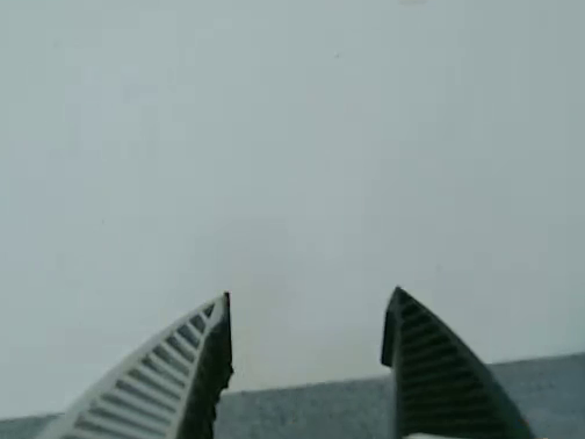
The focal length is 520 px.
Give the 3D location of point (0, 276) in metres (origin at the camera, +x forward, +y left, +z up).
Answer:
(0.343, 0.191, -0.038)

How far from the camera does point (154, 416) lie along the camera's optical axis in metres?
0.084

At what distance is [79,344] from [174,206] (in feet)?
0.440

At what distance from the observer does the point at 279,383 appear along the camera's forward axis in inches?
18.31

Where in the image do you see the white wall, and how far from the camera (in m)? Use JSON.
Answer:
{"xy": [265, 110], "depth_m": 0.329}

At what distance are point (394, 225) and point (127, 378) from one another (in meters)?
0.331

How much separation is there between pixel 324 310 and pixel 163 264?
0.142 meters

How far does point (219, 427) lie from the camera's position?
41.8cm

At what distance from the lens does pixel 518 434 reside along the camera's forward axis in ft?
0.260

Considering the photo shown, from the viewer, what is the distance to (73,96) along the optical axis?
29.4 cm

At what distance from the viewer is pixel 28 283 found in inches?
13.83

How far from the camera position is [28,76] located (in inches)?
11.10

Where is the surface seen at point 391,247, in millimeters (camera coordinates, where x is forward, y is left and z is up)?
(417, -79, -23)

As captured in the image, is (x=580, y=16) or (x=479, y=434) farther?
(x=580, y=16)

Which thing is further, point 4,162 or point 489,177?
point 489,177

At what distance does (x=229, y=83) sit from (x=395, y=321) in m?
0.234

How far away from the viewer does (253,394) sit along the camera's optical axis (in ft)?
1.488

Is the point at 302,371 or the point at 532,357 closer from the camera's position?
the point at 302,371
